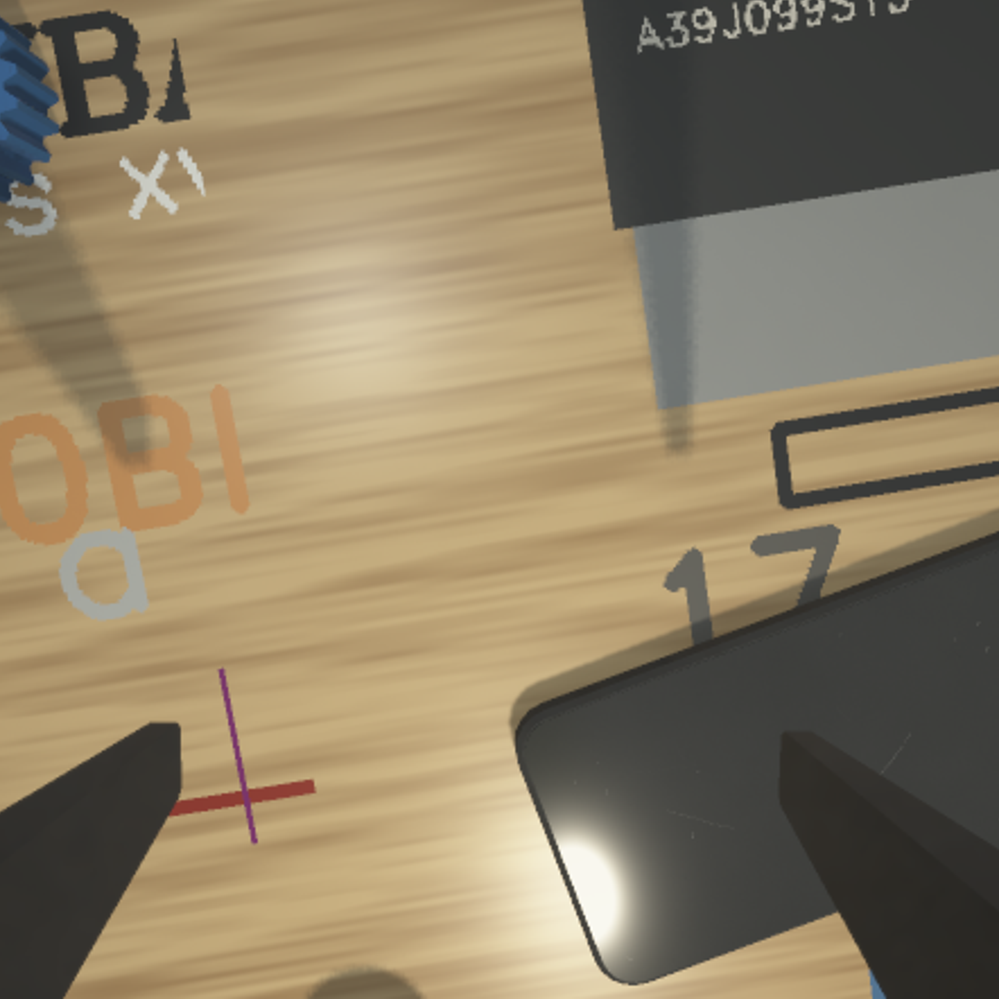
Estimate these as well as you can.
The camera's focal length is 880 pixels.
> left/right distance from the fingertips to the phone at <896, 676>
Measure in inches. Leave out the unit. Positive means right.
4
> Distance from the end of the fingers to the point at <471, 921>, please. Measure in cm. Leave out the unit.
9
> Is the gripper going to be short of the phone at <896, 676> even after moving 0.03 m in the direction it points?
Yes
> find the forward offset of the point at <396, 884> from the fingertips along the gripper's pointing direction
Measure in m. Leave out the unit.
0.06
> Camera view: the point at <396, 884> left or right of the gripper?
left
